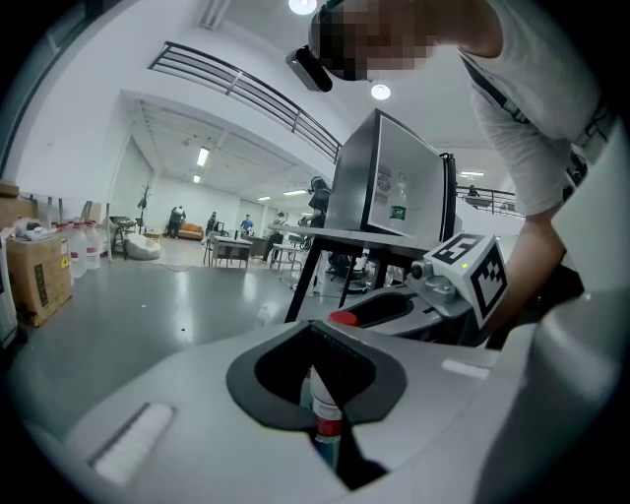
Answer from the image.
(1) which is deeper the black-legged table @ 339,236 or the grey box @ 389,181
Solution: The grey box
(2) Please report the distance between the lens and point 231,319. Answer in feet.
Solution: 3.5 feet
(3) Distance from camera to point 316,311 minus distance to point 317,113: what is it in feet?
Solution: -5.3 feet
